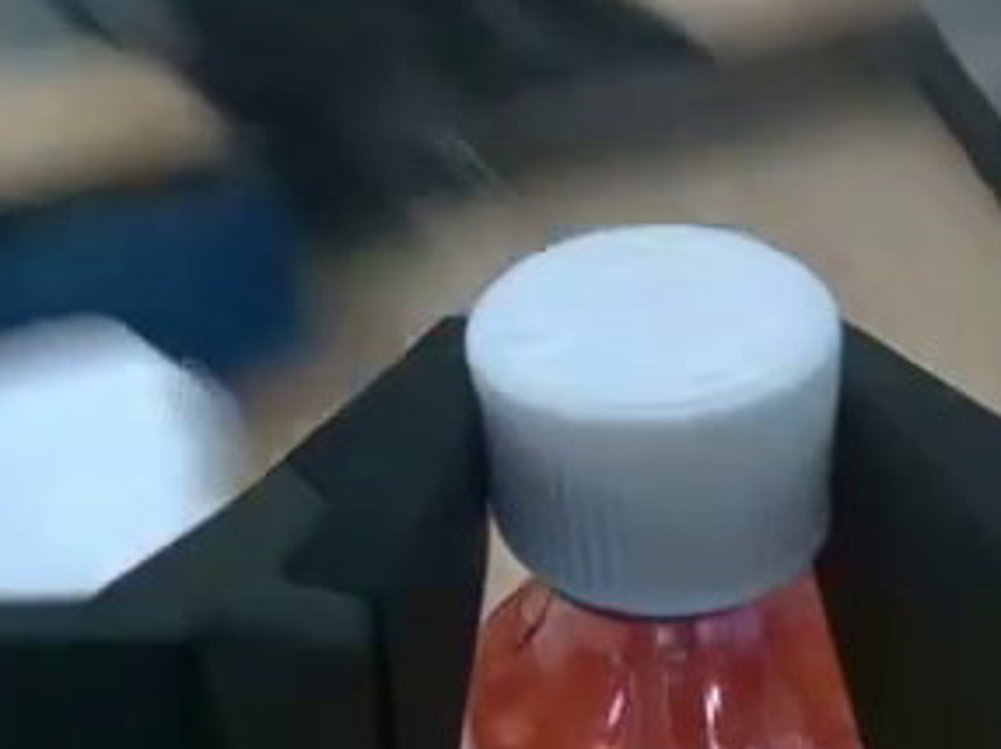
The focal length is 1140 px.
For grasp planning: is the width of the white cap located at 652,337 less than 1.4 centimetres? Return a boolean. False
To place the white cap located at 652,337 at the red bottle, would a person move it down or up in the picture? Down.
